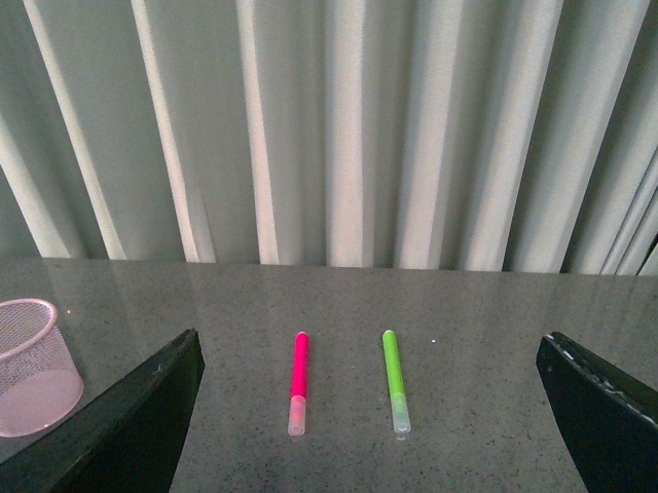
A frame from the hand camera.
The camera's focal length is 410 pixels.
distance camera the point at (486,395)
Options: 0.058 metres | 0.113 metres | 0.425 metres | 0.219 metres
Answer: 0.425 metres
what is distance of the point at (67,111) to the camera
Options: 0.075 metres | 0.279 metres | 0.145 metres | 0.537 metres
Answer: 0.537 metres
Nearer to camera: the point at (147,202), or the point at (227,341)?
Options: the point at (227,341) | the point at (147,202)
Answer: the point at (227,341)
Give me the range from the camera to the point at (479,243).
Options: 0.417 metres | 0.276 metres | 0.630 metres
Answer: 0.630 metres
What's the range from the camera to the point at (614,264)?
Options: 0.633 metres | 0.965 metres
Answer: 0.633 metres
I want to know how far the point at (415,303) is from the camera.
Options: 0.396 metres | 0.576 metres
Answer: 0.576 metres
